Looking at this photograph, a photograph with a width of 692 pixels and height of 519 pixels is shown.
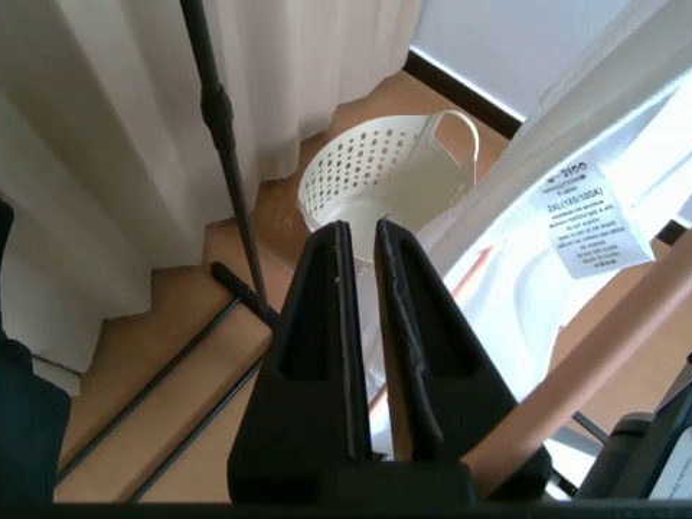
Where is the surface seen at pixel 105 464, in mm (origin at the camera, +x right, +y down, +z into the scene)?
(-569, 487, 1070)

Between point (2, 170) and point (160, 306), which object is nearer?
point (2, 170)

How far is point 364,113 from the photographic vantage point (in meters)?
1.47

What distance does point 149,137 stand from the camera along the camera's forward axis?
0.82 metres

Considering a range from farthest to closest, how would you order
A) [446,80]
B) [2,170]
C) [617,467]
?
1. [446,80]
2. [2,170]
3. [617,467]

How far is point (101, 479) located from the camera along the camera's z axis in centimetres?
105.6

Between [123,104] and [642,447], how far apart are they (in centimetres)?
78.5

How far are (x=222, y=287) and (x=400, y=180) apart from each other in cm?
56.5

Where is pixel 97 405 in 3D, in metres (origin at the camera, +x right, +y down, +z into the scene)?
(-0.617, 0.363, 1.121)

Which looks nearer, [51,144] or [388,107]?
[51,144]

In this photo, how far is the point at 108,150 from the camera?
769mm

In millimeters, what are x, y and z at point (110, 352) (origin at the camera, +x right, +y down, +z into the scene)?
(-614, 242, 1180)

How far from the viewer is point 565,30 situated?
1.16 metres

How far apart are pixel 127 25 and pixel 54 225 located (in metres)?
0.33

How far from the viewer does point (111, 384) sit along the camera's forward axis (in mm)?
1144

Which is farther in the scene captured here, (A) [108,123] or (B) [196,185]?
(B) [196,185]

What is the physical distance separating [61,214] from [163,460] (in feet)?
2.10

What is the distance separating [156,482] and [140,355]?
31.1cm

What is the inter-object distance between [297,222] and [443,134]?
465 millimetres

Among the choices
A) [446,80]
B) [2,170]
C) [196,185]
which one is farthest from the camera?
[446,80]

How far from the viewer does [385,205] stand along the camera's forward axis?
131.9cm

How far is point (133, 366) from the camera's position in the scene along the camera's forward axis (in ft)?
3.83

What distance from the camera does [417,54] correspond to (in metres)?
1.47
